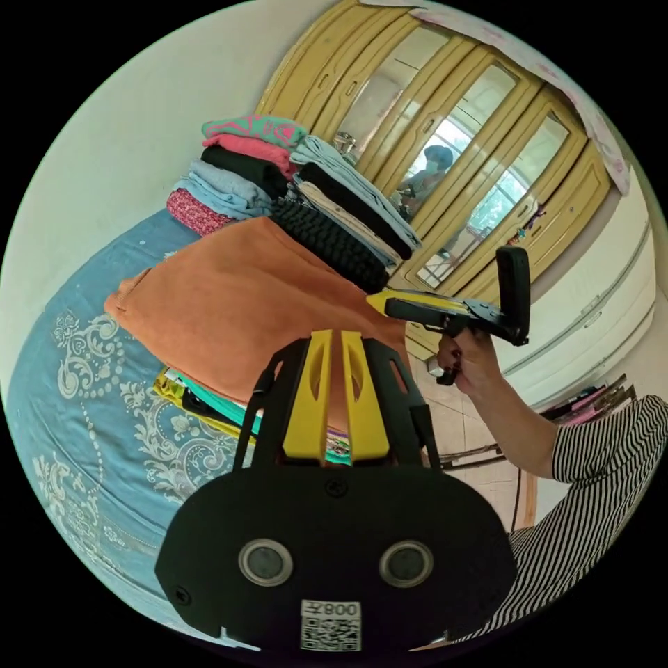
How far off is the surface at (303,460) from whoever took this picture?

~61 mm

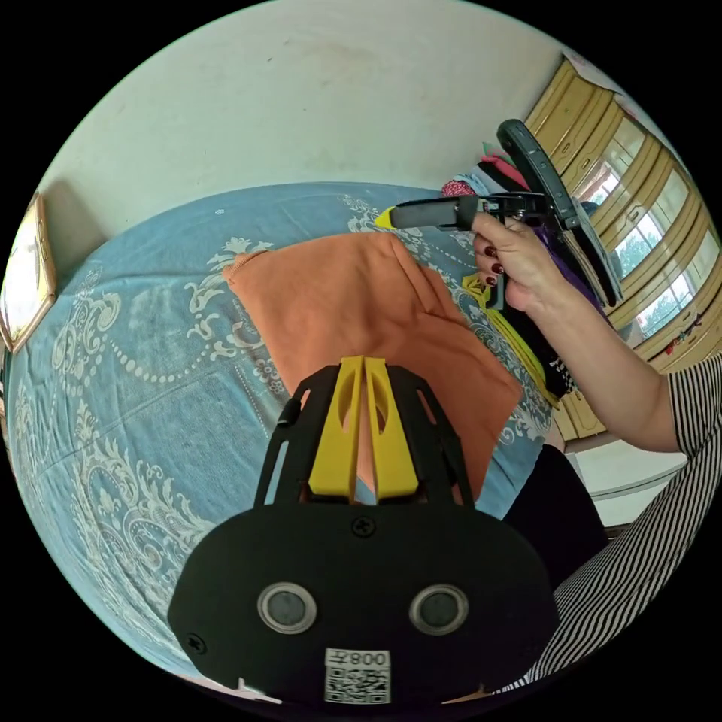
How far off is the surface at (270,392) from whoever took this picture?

~314 mm

